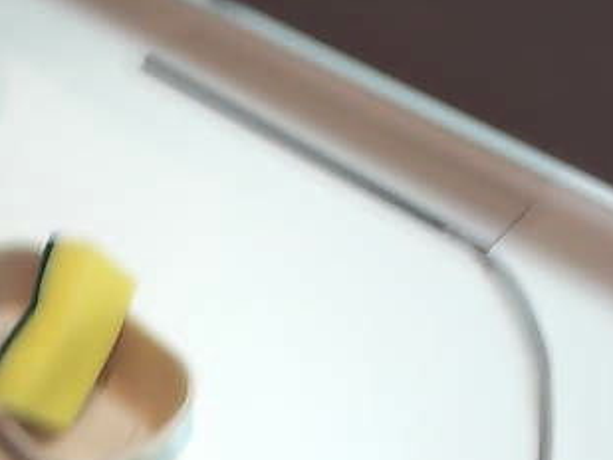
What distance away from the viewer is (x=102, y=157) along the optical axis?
0.742 metres

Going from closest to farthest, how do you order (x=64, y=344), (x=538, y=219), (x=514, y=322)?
(x=64, y=344), (x=514, y=322), (x=538, y=219)

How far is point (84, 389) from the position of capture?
20.01 inches

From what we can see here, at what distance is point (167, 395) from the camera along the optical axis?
0.534 metres

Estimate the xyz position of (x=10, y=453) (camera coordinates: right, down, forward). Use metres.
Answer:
(-0.176, 0.133, 0.517)

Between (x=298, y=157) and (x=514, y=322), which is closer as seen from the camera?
(x=514, y=322)

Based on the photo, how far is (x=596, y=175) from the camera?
767mm

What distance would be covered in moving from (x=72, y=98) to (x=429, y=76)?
1.040ft

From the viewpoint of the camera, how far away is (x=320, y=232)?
711mm

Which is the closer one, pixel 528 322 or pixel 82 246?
pixel 82 246

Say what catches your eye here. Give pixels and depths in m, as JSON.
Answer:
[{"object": "sponge", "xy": [66, 332], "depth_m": 0.484}, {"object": "box", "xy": [147, 405], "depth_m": 0.545}]

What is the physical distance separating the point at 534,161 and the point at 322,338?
284 mm

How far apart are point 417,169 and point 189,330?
27.5cm

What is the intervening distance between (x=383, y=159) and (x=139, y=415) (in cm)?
34.6

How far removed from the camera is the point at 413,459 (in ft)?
1.853

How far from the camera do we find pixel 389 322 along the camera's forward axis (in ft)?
2.131

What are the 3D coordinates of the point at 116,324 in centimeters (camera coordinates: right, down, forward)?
(-11.2, 5.5, 52.0)

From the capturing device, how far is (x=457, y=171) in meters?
0.796
